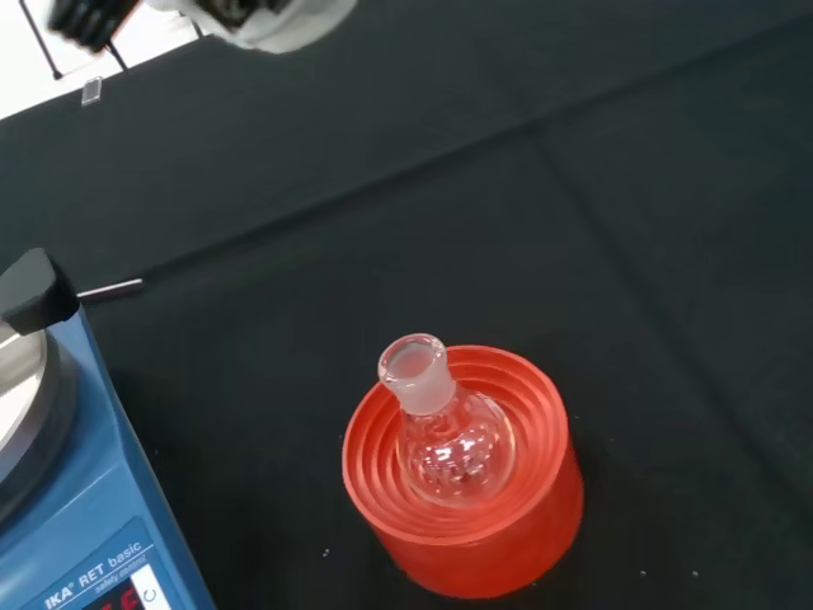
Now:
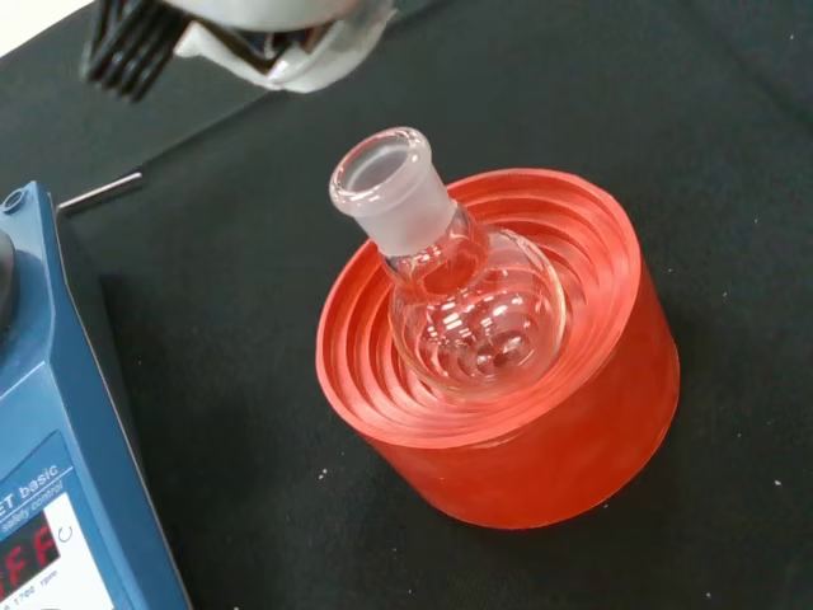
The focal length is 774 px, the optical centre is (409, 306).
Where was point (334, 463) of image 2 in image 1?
[334, 545]
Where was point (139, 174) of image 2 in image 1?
[140, 280]
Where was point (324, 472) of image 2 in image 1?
[327, 551]
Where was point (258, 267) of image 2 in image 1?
[259, 379]
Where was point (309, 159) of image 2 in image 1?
[298, 290]
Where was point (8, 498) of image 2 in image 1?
[99, 567]
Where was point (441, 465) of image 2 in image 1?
[435, 556]
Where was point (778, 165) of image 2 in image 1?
[648, 350]
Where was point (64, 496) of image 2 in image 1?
[147, 566]
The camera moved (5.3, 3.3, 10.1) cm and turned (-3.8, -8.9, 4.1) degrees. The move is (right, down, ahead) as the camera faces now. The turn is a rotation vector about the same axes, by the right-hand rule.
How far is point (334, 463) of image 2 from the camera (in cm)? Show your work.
In image 1: (334, 545)
Lens distortion: small
With the camera's turn undone = (334, 545) rotated by (3.8, 8.9, -4.1) degrees = (470, 490)
Parallax in x = 470 - 334 = 136 px
Pixels from centre = 470 - 409 = 61 px
Depth = (focal length * move right - pixels from centre * move ahead) / parallax = (774 * 5.3 - 61 * 10.1) / 136 = (4102.2 - 616.1) / 136 = 3486.1 / 136 = 25.6 cm
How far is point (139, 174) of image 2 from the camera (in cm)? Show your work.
In image 1: (140, 280)
Lens distortion: small
With the camera's turn undone = (140, 280) rotated by (3.8, 8.9, -4.1) degrees = (265, 245)
Parallax in x = 265 - 139 = 126 px
Pixels from centre = 265 - 409 = -144 px
Depth = (focal length * move right - pixels from centre * move ahead) / parallax = (774 * 5.3 - (-144) * 10.1) / 126 = (4102.2 - (-1454.4)) / 126 = 5556.6 / 126 = 44.1 cm
